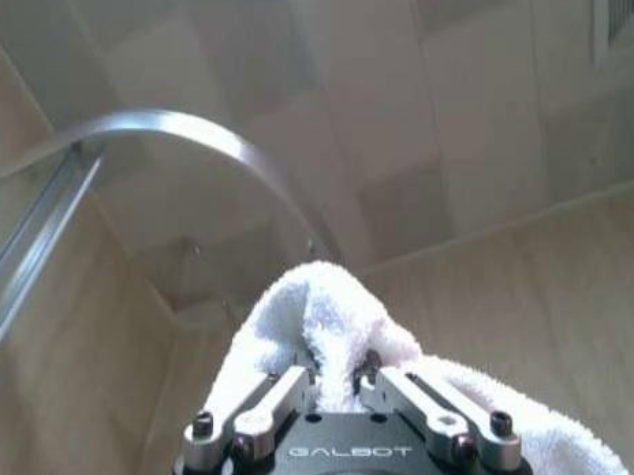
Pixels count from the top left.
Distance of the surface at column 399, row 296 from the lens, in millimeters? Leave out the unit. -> 1623
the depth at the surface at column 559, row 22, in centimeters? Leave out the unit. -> 127.6
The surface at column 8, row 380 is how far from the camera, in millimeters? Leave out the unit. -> 1200
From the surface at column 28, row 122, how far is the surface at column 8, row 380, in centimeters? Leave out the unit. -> 61.9
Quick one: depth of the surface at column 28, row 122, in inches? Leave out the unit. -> 55.8
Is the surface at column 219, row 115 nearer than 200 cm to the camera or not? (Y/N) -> Y
